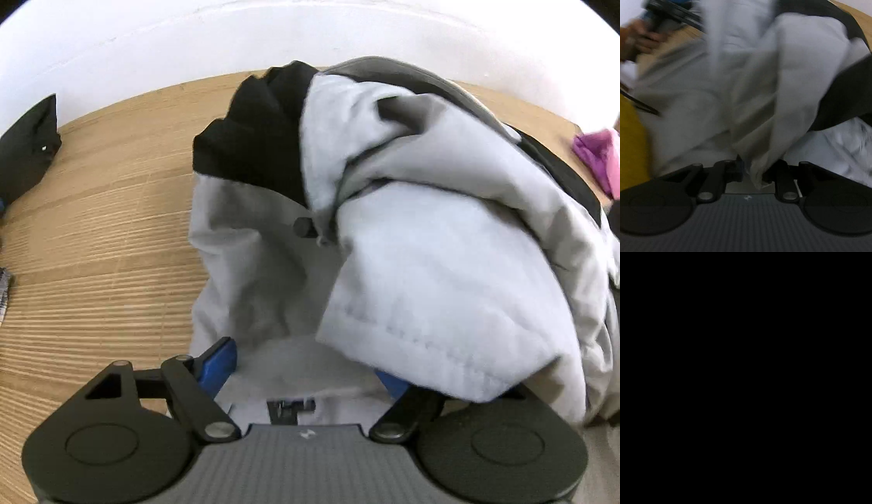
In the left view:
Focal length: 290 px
1. Tell me by how much the spot at column 120, row 354 is farther from the camera than the spot at column 428, row 418. [inches]
4.0 inches
2. Looking at this photo, what's the depth of the spot at column 374, row 309? [inches]
3.1 inches
3. What's farther from the viewpoint: the spot at column 215, row 378 or the spot at column 389, row 429?
The spot at column 215, row 378
4. Let me know the depth of the spot at column 173, row 370. [inches]
3.3 inches
5. At what distance from the camera does the spot at column 204, row 392 appear? [inches]
2.9 inches
6. What's the 3D distance the spot at column 389, row 429 to the spot at column 374, row 309? [inches]
1.3 inches
7. Report the point-to-point distance between the spot at column 204, row 392 and the spot at column 173, row 370. [inches]
0.7 inches
